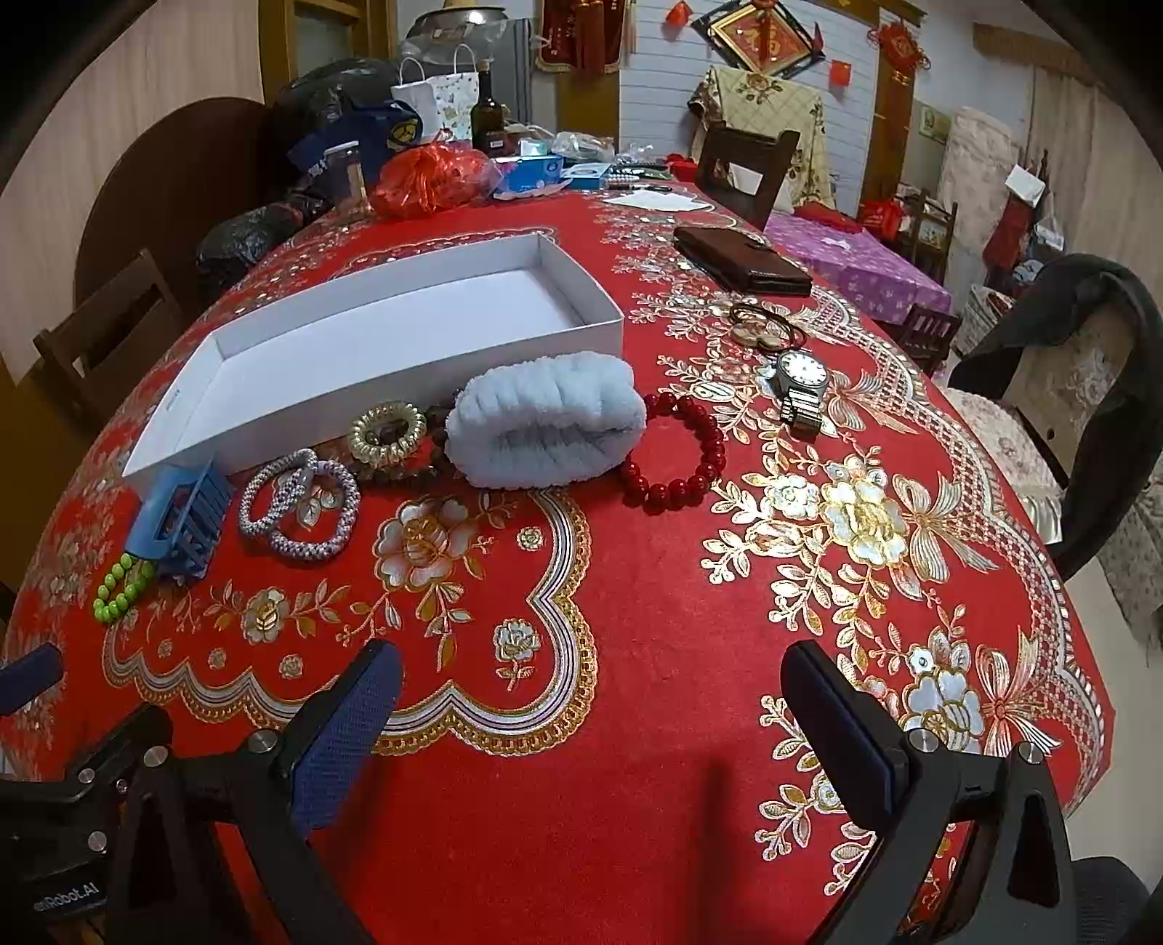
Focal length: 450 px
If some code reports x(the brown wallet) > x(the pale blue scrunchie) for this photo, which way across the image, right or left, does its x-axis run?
right

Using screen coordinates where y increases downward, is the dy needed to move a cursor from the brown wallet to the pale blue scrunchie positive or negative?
positive

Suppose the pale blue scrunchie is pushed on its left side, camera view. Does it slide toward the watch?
yes

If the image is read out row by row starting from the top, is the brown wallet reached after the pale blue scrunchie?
no

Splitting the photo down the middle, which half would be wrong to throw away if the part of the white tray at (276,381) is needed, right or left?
left

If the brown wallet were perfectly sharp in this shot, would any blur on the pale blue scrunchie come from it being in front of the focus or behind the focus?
in front of the focus

